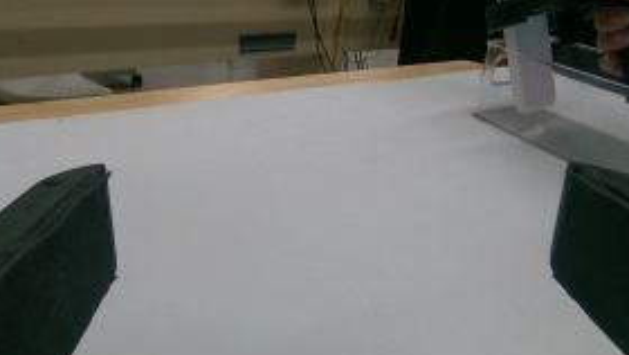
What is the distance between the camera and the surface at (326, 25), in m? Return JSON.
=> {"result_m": 1.683}
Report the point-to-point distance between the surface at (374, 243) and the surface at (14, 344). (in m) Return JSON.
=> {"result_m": 0.233}
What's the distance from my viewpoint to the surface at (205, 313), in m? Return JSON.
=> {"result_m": 0.220}
